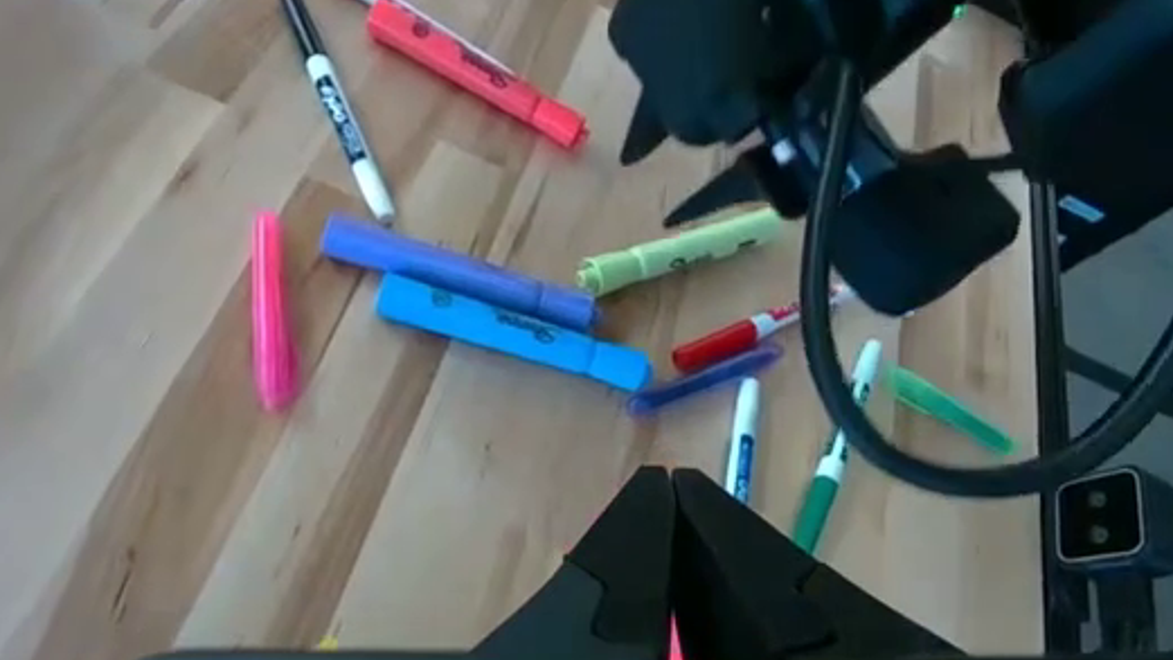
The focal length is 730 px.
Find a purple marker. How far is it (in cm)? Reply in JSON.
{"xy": [361, 242], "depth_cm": 30.3}
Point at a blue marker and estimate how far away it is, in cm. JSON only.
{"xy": [435, 309], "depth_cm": 30.1}
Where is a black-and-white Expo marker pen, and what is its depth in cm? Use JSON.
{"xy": [309, 43], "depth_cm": 34.2}
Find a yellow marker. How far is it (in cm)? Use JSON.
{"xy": [710, 242], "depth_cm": 36.6}
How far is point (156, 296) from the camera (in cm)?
28.1
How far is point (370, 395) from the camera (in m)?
0.293
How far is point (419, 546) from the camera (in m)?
0.277
